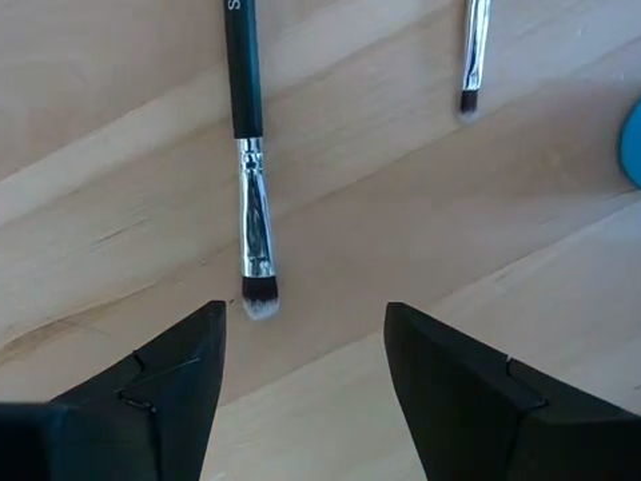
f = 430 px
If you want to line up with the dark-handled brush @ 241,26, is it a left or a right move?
left
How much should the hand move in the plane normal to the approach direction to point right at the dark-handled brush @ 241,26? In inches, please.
left 0.6 / up 2.8
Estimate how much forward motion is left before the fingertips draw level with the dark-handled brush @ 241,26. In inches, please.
1.1
